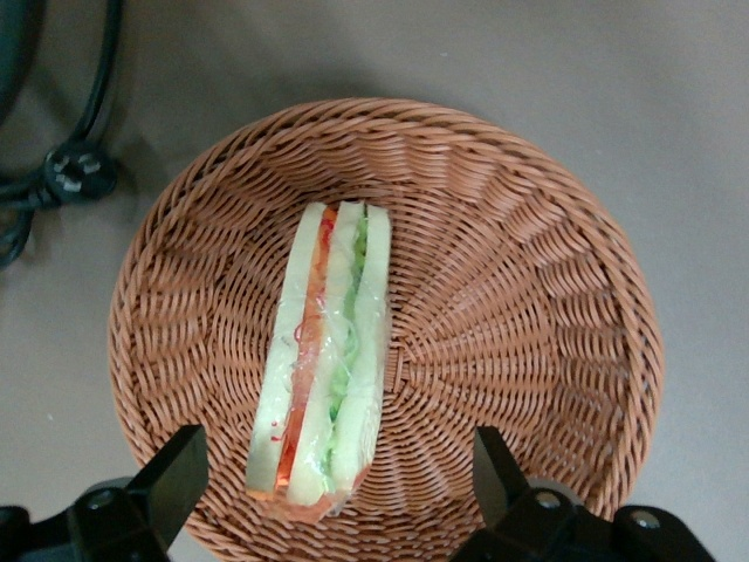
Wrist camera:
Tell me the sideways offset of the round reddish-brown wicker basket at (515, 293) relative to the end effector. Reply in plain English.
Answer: The lateral shift required before the jaws line up with the round reddish-brown wicker basket at (515, 293) is 92 mm right.
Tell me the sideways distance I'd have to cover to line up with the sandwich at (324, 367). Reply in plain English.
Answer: Seen from the wrist camera, the sandwich at (324, 367) is offset from the fingertips by 10 mm left.
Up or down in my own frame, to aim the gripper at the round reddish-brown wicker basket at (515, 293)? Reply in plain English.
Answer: In the gripper frame, the vertical direction toward the round reddish-brown wicker basket at (515, 293) is up.
